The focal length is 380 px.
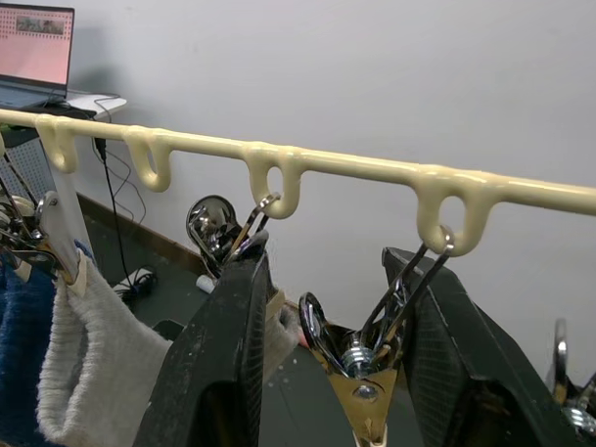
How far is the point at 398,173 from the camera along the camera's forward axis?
3.01 inches

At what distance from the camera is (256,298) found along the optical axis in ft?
0.257

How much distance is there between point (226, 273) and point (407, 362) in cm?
4.4

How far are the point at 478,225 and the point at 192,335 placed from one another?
60 mm

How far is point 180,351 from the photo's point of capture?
6.6 cm

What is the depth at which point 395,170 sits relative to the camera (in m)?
0.076

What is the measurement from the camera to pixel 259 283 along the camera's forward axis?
8.3cm

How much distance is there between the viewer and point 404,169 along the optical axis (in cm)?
7.6

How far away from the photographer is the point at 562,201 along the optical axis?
68 mm

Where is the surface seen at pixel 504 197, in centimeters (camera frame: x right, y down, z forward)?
(3.9, -0.5, 7.1)

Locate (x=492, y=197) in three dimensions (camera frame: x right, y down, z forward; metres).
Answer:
(0.037, -0.005, 0.071)

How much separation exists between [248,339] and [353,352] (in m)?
0.028

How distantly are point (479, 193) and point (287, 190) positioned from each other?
0.043m

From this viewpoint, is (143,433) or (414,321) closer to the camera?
(143,433)

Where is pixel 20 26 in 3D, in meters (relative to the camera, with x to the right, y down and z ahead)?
(-0.721, -0.510, 0.956)

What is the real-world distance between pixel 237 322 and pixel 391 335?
0.032 meters

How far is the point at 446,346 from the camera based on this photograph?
2.61 inches

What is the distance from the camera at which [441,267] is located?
81 millimetres

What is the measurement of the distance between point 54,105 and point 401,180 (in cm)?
111.4
